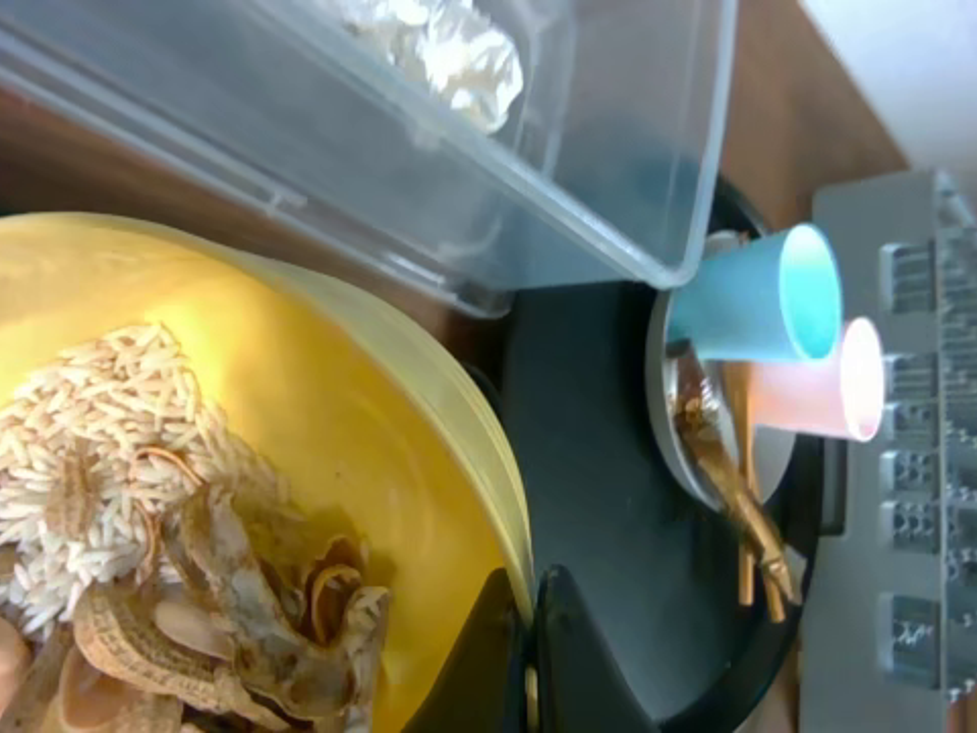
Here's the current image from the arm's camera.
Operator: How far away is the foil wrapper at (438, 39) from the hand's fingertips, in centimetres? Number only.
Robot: 22.0
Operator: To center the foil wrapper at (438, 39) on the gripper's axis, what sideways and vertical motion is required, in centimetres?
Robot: 3.6 to the left, then 7.4 up
